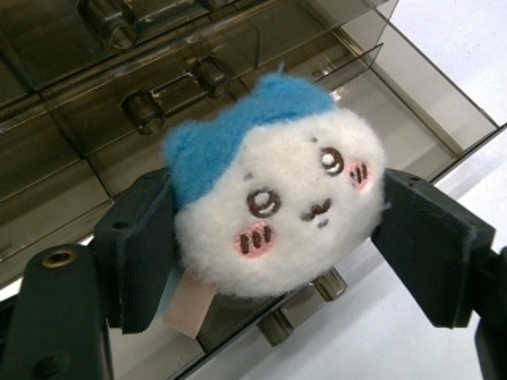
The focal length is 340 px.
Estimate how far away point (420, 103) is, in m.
0.17
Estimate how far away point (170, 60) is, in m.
0.10
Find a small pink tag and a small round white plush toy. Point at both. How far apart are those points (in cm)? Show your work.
Small pink tag: pixel (195, 292), depth ≈ 8.9 cm
Small round white plush toy: pixel (276, 165), depth ≈ 8.2 cm
Difference in the image plane ≈ 3.8 cm
Depth difference = 8.9 − 8.2 = 0.7 cm
Distance = √(difference in the image plane² + depth difference²) = √(3.8² + 0.7²) = 3.9 cm
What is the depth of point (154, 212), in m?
0.08
